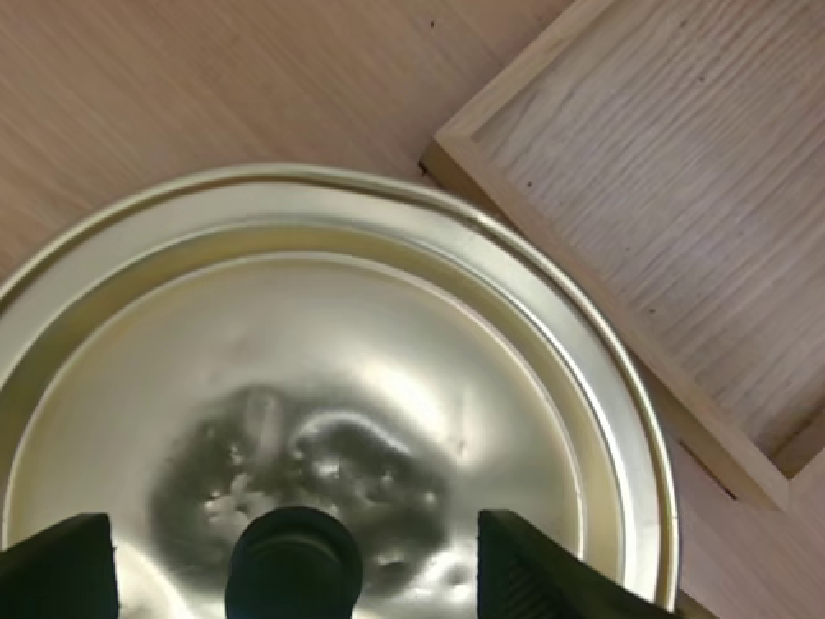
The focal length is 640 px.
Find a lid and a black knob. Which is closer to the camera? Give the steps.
Lid: at (247, 342), depth: about 14.0 cm
Black knob: at (294, 577), depth: about 11.3 cm
Depths: 11.3 < 14.0
Closer: black knob
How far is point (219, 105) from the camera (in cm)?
20.9
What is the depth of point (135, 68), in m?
0.207
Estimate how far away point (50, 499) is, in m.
0.140
